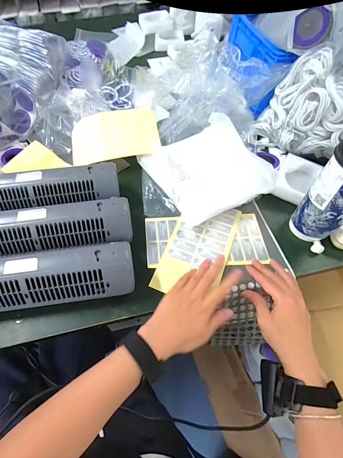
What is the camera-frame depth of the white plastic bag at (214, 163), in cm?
50.7
